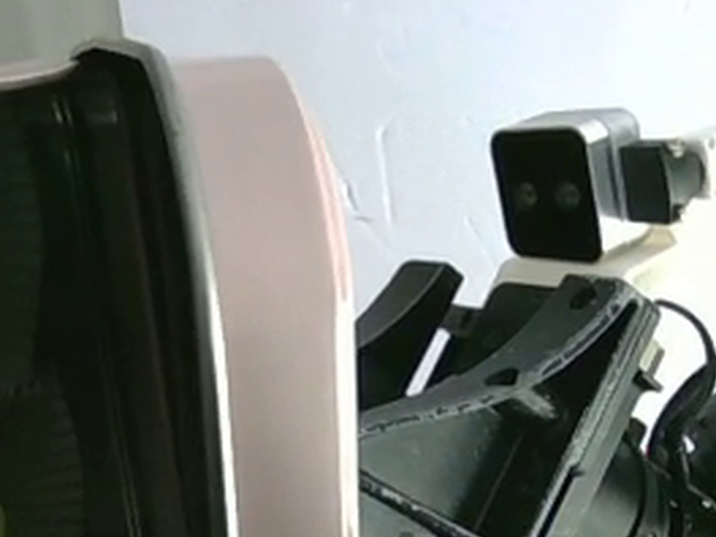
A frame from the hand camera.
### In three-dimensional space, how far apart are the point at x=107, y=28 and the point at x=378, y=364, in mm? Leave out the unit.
285

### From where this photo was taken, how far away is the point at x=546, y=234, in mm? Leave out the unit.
330

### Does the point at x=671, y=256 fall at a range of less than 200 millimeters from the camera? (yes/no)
no

